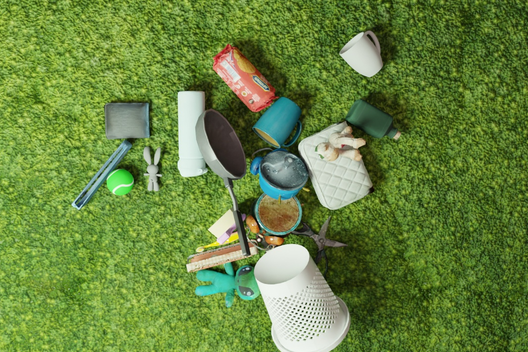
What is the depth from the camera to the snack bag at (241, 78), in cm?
108.2
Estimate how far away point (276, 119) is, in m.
1.055
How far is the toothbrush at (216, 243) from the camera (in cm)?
116.1
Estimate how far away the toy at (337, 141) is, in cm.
102.9
